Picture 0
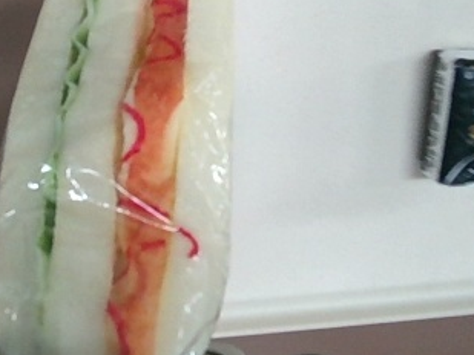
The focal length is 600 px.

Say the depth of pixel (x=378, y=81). approximately 34.5 centimeters
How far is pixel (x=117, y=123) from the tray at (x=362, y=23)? approximately 24.0 centimeters
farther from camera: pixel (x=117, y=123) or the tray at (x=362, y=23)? the tray at (x=362, y=23)
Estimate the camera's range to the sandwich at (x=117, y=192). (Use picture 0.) approximately 11.4 centimeters
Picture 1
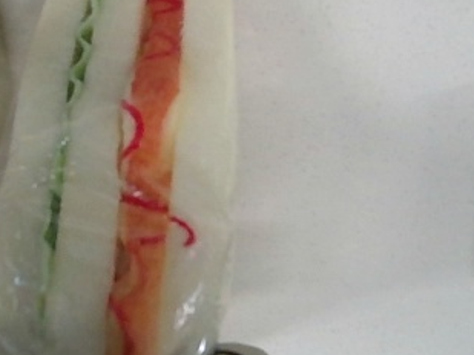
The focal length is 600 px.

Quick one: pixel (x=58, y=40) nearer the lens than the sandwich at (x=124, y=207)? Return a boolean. false
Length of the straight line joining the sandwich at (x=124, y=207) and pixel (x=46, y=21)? approximately 5.7 centimeters
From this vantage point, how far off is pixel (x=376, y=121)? approximately 20.2 centimeters
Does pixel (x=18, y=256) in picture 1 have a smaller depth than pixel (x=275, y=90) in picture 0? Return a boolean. true
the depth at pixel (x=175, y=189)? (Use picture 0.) approximately 11.7 centimeters
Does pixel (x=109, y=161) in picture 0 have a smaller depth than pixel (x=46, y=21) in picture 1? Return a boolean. true
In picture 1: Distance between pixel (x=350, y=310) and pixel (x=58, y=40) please approximately 15.5 centimeters
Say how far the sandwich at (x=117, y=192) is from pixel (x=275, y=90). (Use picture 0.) approximately 23.3 centimeters
